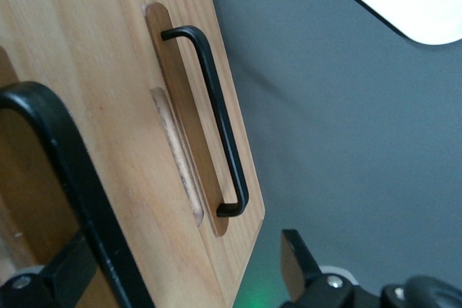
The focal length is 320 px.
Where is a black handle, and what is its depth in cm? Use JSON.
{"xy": [33, 100], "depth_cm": 10.9}
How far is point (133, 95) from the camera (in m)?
0.203
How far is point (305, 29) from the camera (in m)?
0.321
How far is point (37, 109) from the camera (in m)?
0.108
